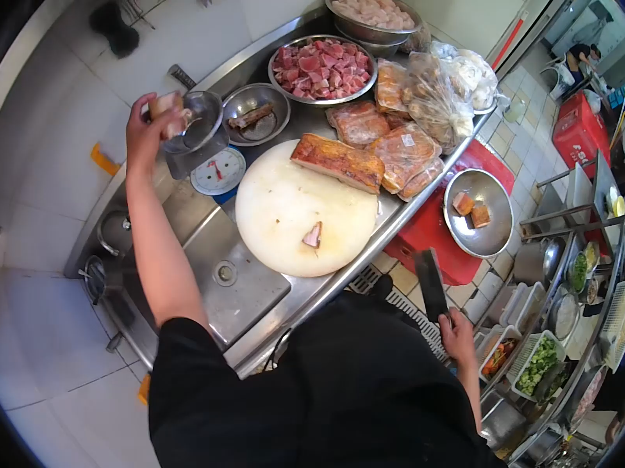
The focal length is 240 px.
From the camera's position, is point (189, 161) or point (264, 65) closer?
point (189, 161)

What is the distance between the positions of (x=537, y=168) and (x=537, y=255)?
1118 mm

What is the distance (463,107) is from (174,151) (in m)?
0.713

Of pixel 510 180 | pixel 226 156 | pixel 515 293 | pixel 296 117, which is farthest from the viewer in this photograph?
pixel 515 293

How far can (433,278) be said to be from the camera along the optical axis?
0.509 m

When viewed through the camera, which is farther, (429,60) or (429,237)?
(429,237)

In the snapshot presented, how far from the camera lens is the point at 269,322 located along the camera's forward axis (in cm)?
66.4

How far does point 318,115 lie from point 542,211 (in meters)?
1.783

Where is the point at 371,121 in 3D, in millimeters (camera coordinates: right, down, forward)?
(175, -333, 645)

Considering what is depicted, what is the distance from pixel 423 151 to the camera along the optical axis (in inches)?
22.58

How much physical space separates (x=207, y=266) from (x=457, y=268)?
3.824ft

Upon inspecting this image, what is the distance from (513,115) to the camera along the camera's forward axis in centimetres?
145.5

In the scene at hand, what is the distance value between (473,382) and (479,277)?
1341 millimetres

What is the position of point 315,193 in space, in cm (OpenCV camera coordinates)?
(0.8, -10.5, 62.5)

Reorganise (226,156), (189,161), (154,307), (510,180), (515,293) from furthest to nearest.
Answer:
(515,293) > (510,180) > (226,156) > (189,161) > (154,307)

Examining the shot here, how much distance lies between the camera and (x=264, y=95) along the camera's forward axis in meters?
0.644

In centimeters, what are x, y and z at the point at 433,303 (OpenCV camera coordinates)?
(29.3, 17.5, 52.2)

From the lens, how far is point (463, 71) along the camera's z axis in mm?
519

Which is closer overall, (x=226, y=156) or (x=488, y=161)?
(x=226, y=156)

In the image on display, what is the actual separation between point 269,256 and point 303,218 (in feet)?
0.424

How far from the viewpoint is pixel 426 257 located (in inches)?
20.52

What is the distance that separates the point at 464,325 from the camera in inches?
17.08

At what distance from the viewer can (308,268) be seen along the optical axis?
592 millimetres
